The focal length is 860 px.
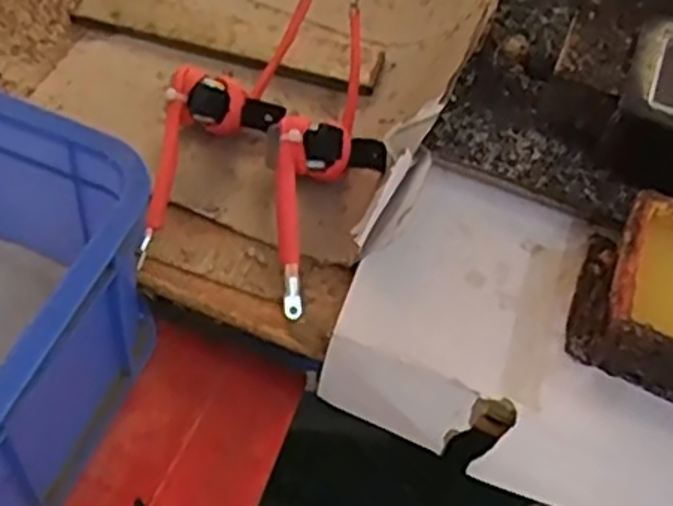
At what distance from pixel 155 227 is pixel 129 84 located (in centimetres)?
18.2

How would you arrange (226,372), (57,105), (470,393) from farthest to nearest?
(57,105) → (226,372) → (470,393)

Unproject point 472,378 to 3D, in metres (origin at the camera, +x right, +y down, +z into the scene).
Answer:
(0.097, 0.089, 0.616)

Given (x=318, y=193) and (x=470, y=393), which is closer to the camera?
(x=470, y=393)

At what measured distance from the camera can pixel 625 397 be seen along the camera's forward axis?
629mm

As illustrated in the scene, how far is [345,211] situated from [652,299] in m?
0.255

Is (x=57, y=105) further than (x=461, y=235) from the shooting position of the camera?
Yes

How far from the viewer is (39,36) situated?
0.811 m

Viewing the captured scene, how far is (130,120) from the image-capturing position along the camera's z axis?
0.768 m

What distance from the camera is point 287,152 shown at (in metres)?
0.674

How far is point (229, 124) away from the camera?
28.48 inches

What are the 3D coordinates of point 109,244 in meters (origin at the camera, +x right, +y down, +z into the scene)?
(-0.134, -0.005, 0.502)

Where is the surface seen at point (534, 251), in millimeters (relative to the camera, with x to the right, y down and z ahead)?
(159, -1, 693)

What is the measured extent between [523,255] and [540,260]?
0.047ft

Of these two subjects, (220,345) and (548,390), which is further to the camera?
(220,345)

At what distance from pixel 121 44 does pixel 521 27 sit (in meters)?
0.397

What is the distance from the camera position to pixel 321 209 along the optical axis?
0.720 metres

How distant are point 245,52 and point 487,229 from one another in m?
0.292

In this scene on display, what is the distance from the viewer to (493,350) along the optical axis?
0.633 meters

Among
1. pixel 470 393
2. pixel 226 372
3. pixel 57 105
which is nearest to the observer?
pixel 470 393

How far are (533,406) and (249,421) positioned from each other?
0.694 ft

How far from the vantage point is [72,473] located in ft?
1.970

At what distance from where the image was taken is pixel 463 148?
0.751 m
